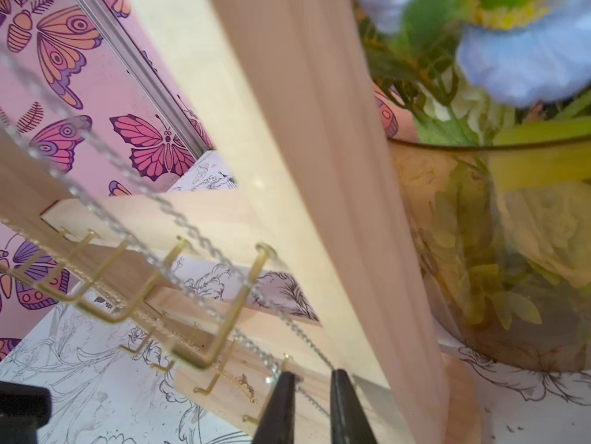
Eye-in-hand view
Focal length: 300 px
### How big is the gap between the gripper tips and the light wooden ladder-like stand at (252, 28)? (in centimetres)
9.3 cm

